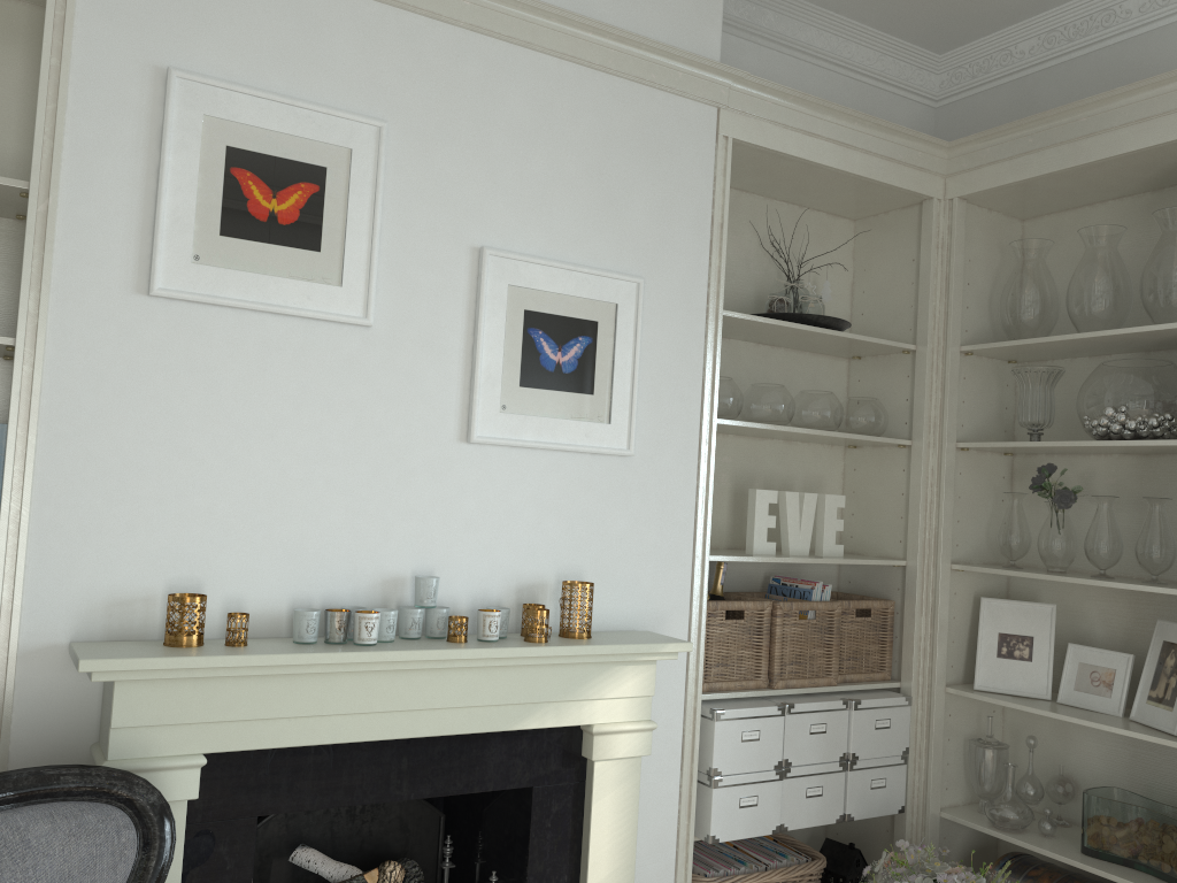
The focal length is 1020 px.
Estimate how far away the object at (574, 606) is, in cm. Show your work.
Endpoints: (577, 580), (574, 638)
Actual span ≈ 14.9 cm
Apparent span = √((577 - 574)² + (638 - 580)²) = 58 px
Distance from the camera = focal length · actual span / apparent span = 1020 · 14.9 / 58 = 262.0 cm
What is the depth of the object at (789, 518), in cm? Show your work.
Endpoints: (746, 523), (844, 523)
Actual span ≈ 32.0 cm
Apparent span = 844 - 746 = 98 px
Distance from the camera = focal length · actual span / apparent span = 1020 · 32.0 / 98 = 333.1 cm
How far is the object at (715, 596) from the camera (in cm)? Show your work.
Endpoints: (718, 561), (706, 679)
Actual span ≈ 38.3 cm
Apparent span = √((718 - 706)² + (679 - 561)²) = 119 px
Distance from the camera = focal length · actual span / apparent span = 1020 · 38.3 / 119 = 328.3 cm
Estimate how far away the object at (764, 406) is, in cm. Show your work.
Endpoints: (742, 405), (794, 405)
Actual span ≈ 16.9 cm
Apparent span = 794 - 742 = 52 px
Distance from the camera = focal length · actual span / apparent span = 1020 · 16.9 / 52 = 331.5 cm
